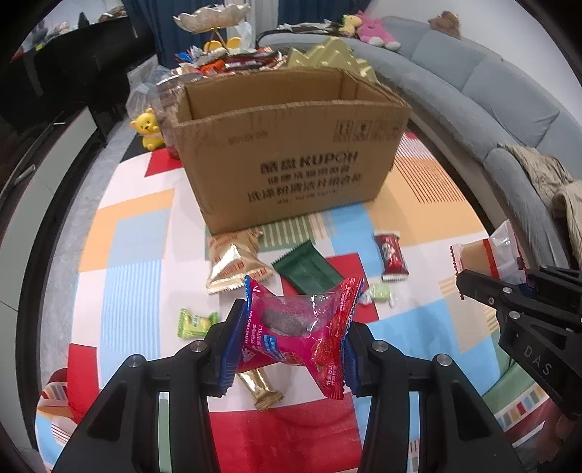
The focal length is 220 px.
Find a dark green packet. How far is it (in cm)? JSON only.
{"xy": [309, 271], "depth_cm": 24.1}
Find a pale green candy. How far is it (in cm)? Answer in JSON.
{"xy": [378, 293], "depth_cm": 22.7}
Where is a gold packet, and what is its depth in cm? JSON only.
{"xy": [233, 266], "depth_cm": 21.4}
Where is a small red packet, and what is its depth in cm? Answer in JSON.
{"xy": [392, 257], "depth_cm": 24.1}
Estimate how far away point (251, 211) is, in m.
0.24
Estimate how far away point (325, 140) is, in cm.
18.8
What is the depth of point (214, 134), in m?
0.15
